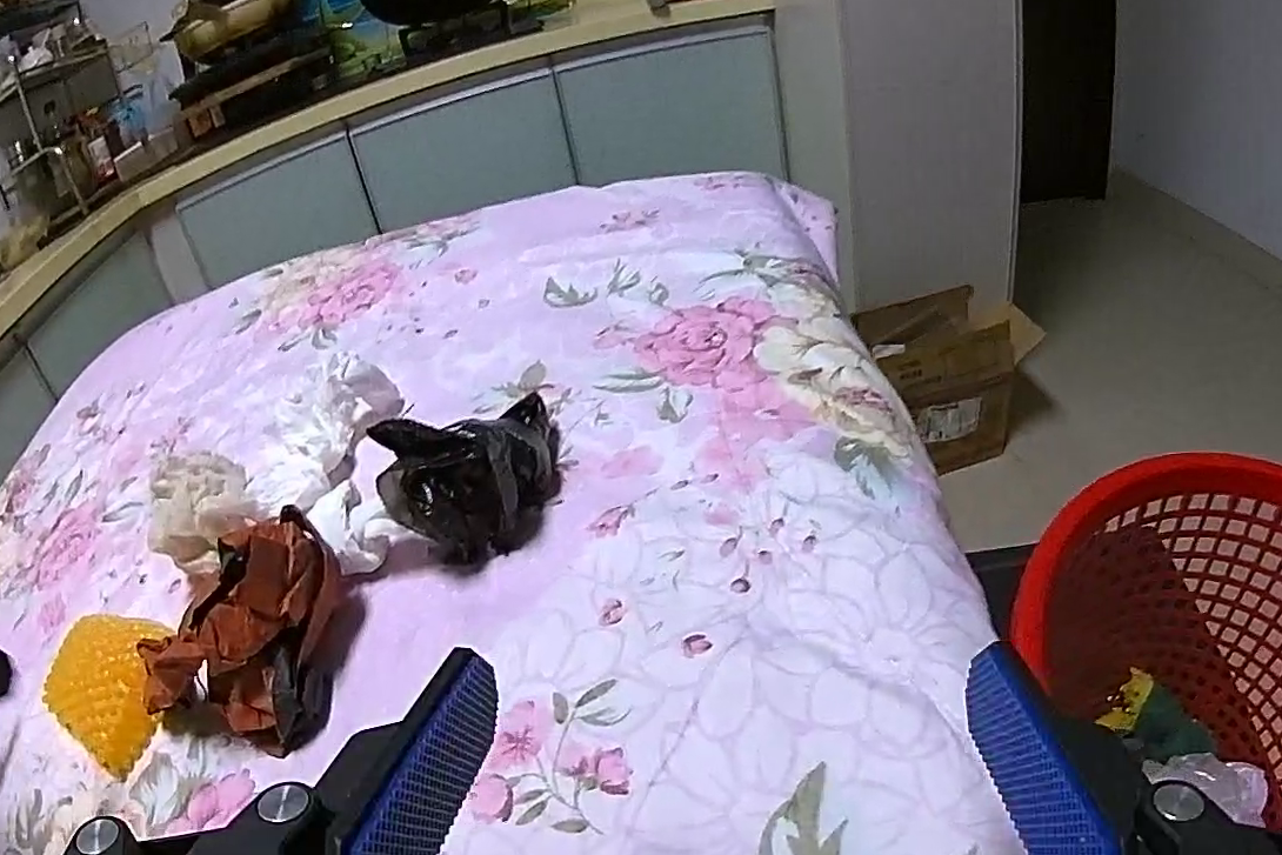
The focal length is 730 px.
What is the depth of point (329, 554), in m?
0.231
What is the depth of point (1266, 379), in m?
1.313
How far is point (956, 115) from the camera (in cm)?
99.5
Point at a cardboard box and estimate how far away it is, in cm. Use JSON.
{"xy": [950, 359], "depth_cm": 109.5}
